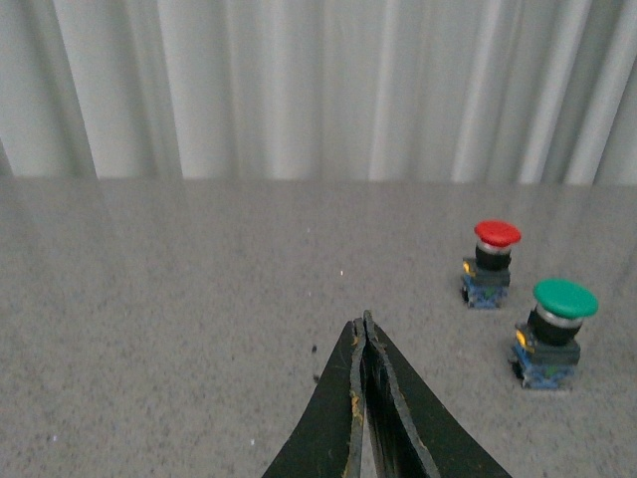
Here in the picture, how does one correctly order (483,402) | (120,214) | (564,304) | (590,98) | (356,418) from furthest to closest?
(590,98)
(120,214)
(483,402)
(564,304)
(356,418)

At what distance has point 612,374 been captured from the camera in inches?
11.69

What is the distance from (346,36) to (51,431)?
579mm

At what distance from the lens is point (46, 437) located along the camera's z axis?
251 mm

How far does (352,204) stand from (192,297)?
28.8 cm

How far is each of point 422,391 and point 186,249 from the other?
1.413 feet

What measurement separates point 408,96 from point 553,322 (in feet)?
1.487

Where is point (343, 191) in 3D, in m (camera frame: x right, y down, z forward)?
(0.041, -0.085, 0.633)

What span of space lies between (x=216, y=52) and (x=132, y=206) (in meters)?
0.264

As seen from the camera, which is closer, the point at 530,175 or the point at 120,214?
the point at 120,214

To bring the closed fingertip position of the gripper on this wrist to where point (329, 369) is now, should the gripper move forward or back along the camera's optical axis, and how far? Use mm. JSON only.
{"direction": "back", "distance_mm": 23}

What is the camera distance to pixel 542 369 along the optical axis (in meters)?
0.274

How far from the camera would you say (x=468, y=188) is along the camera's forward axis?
0.647 meters

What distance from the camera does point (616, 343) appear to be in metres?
0.327

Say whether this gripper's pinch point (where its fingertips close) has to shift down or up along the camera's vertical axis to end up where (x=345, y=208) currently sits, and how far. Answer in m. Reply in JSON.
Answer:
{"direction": "up", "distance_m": 0.074}

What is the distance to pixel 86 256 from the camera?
1.487 ft

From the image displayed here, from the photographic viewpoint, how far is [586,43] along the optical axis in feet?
1.878

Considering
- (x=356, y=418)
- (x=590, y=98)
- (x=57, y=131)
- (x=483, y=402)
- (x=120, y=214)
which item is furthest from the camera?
(x=57, y=131)

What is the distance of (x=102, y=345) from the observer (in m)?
0.325

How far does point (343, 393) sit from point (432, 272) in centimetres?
36.9

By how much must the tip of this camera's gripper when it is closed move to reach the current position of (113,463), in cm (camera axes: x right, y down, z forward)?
(-13.1, 11.0, 13.4)

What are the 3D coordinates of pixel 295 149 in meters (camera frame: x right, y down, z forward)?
(-0.038, -0.156, 0.652)

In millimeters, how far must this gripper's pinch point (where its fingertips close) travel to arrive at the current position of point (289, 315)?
263

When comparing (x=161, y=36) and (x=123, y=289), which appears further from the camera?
(x=161, y=36)

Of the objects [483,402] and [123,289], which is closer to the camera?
[483,402]

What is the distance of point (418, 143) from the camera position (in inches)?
25.88

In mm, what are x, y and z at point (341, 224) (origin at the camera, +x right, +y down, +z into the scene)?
(31, -27, 523)
